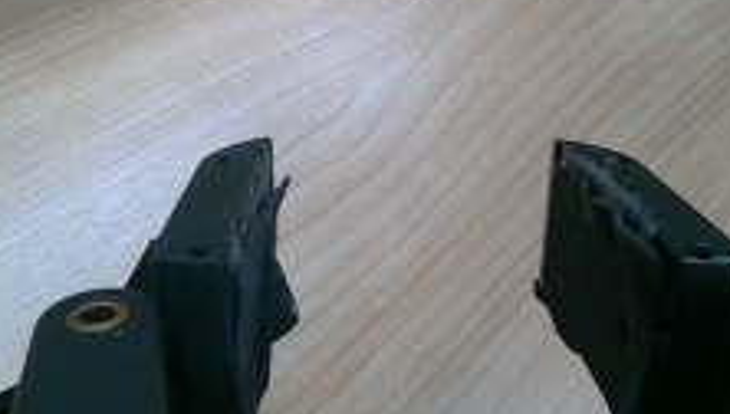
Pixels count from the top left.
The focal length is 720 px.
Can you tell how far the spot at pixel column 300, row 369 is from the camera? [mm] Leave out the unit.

171

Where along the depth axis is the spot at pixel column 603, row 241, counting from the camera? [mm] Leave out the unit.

89

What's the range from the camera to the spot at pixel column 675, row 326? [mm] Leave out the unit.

75

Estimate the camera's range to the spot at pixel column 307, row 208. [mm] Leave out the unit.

186

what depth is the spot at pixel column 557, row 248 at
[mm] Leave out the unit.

104

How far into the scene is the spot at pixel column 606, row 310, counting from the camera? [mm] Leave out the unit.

89

